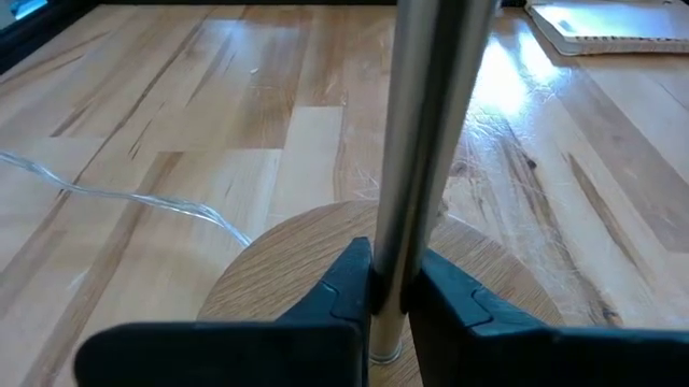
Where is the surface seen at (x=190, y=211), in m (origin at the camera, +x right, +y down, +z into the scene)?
(-0.094, 0.009, 0.208)

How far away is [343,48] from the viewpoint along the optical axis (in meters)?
0.349

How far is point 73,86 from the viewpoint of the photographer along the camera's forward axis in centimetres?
30.4

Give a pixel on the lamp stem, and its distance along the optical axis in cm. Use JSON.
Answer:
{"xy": [429, 141], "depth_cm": 5.7}

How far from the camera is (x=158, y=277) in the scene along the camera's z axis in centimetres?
17.7

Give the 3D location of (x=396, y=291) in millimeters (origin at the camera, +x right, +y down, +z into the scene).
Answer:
(12, 23, 86)

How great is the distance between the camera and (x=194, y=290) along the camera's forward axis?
17.3cm

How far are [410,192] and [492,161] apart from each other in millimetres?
193

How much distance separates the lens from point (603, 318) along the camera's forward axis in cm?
16.2

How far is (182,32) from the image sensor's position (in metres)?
0.379

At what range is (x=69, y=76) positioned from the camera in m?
0.315

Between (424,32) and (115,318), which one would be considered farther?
(115,318)

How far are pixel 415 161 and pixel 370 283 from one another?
1.51 inches

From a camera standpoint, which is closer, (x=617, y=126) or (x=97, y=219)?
(x=97, y=219)

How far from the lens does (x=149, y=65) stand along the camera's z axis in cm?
33.1

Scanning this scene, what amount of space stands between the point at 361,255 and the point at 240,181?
15.4 cm

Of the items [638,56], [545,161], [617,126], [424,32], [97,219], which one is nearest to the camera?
[424,32]

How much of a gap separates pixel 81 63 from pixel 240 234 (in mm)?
283
